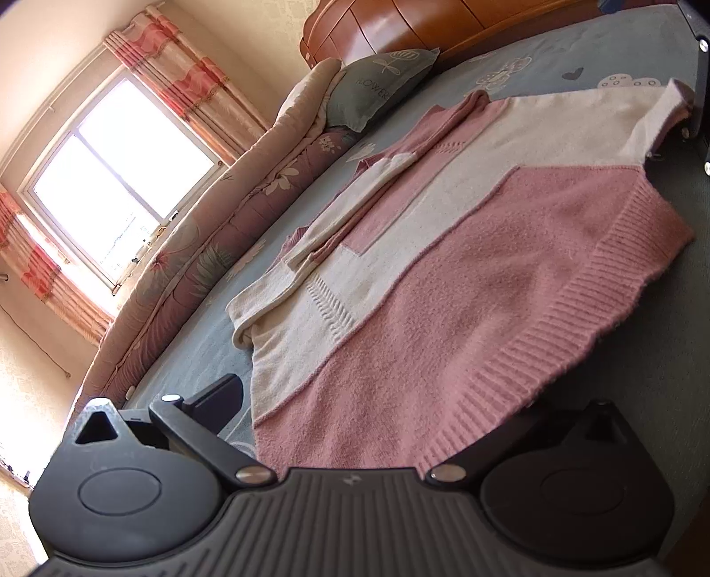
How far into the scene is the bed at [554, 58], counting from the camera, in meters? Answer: About 0.347 meters.
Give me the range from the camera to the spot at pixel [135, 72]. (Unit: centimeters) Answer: Maybe 167.2 centimeters.
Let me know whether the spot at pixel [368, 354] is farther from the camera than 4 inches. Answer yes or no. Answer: Yes.
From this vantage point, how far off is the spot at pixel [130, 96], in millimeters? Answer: 1873 millimeters or so.
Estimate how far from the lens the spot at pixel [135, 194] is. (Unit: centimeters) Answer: 211.4 centimeters or so.
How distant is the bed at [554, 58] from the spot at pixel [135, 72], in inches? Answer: That's roughly 108.2 inches.
